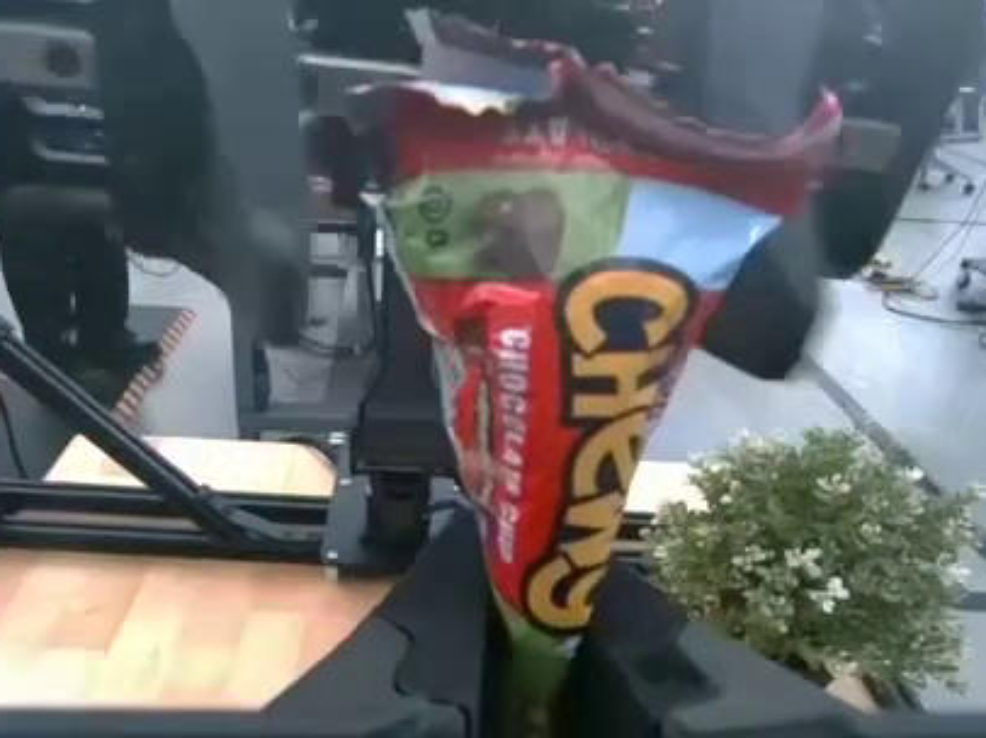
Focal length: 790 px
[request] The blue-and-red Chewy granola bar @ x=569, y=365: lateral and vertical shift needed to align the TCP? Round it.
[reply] Right 0 centimetres; up 4 centimetres.
